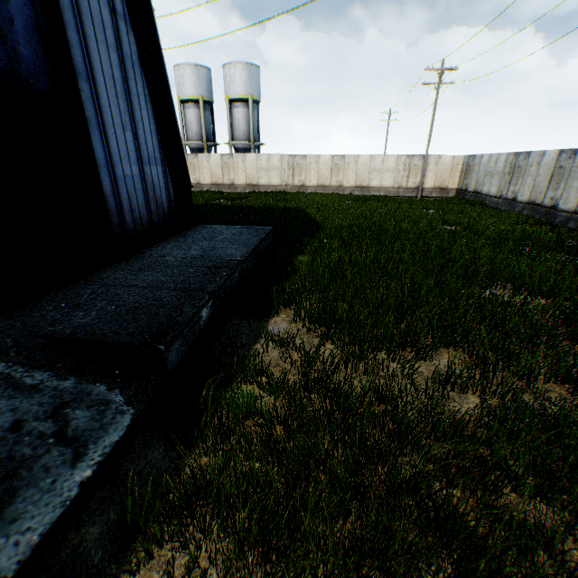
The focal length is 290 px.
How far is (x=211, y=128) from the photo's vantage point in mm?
35438

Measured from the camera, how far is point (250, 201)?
69.8 ft

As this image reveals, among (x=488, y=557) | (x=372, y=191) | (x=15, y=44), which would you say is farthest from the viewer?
(x=372, y=191)

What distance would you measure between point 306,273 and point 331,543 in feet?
18.9

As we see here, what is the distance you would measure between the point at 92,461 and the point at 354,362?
342cm

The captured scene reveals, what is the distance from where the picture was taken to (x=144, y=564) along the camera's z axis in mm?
2316

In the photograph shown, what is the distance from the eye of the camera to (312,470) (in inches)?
110

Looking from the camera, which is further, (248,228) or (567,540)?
(248,228)

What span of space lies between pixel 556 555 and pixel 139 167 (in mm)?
10658

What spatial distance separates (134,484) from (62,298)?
3.99 m

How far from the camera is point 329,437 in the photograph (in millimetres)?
3348

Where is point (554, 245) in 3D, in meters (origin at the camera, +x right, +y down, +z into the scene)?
(9.87, -1.63, 10.73)

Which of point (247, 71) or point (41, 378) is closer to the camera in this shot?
point (41, 378)

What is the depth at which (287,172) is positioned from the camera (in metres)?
28.8

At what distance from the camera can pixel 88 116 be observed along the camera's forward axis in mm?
6617

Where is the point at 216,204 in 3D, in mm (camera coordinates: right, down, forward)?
(-4909, -5702, 19516)

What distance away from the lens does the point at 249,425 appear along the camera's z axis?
3.62 meters

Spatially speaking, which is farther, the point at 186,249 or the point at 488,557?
the point at 186,249

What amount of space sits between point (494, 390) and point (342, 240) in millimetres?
7807

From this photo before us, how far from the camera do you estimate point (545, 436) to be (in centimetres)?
339

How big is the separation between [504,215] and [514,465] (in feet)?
58.1

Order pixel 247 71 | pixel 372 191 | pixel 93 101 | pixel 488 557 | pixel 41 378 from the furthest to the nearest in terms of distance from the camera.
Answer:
pixel 247 71 → pixel 372 191 → pixel 93 101 → pixel 41 378 → pixel 488 557

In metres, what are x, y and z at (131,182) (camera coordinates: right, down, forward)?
(-4.47, -3.01, 8.20)
